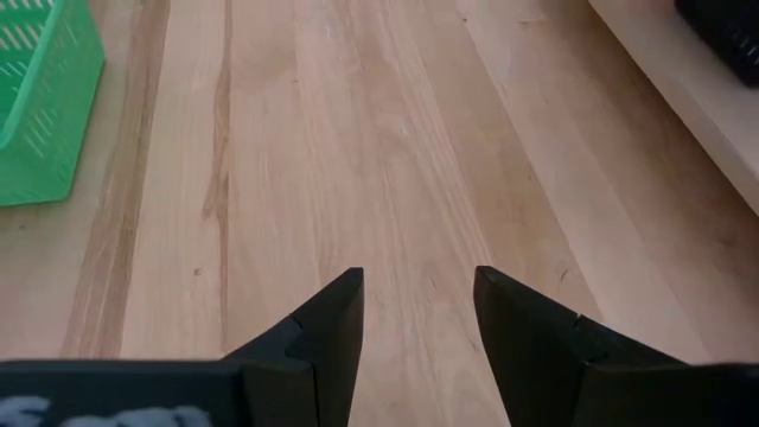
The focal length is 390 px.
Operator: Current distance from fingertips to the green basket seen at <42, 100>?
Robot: approximately 21.3 centimeters
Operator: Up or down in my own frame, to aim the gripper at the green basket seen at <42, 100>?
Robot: up
